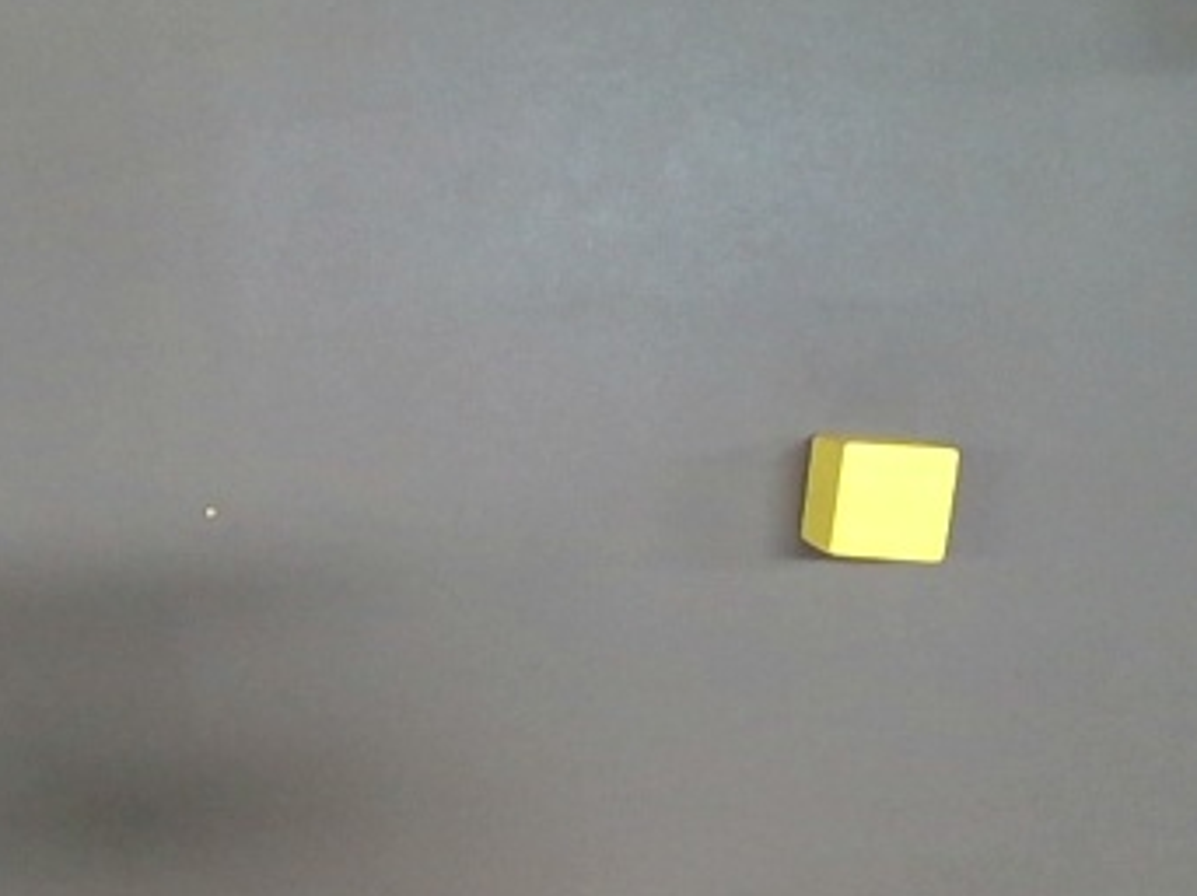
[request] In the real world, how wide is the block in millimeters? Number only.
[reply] 63
